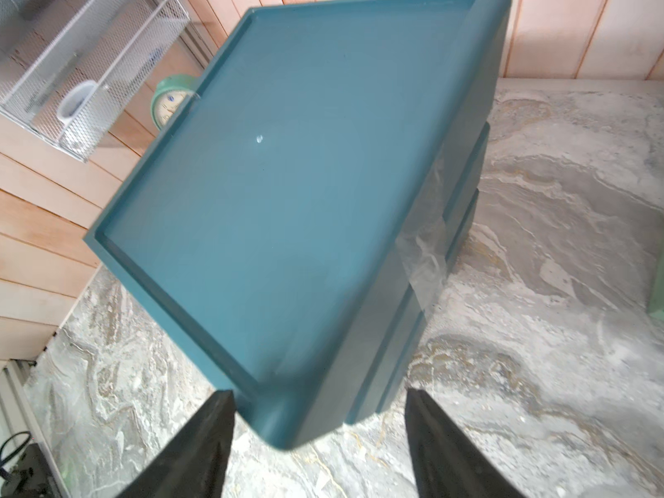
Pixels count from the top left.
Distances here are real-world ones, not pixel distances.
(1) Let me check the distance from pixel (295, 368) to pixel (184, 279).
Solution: The straight-line distance between pixel (295, 368) and pixel (184, 279) is 0.076 meters.
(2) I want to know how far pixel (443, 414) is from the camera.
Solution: From the lens, pixel (443, 414) is about 0.077 meters away.
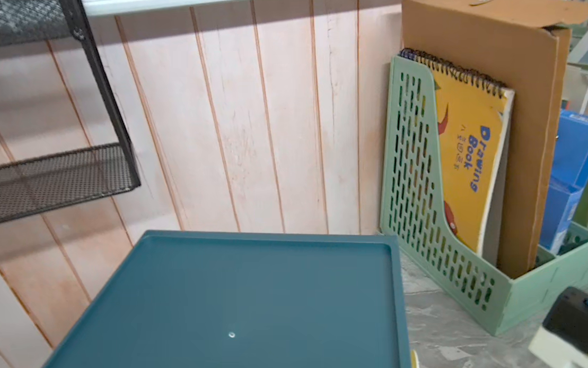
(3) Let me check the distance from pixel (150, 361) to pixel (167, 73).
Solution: The straight-line distance between pixel (150, 361) and pixel (167, 73) is 0.317 meters.
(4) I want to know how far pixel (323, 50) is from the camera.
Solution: From the lens, pixel (323, 50) is about 0.490 meters away.
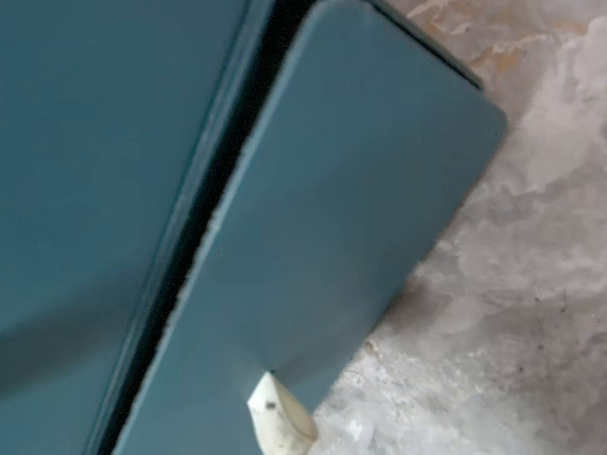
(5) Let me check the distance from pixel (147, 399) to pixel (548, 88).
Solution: The straight-line distance between pixel (147, 399) and pixel (548, 88) is 0.124 meters.
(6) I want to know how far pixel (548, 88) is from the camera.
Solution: From the lens, pixel (548, 88) is about 0.111 meters away.
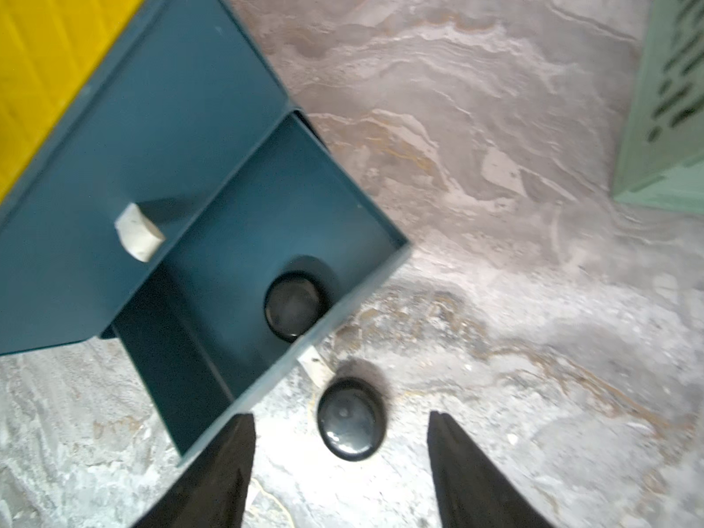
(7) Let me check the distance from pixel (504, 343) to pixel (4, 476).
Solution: The straight-line distance between pixel (504, 343) and pixel (4, 476) is 0.512 meters.
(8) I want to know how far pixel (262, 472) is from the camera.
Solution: From the lens, pixel (262, 472) is about 0.232 meters away.
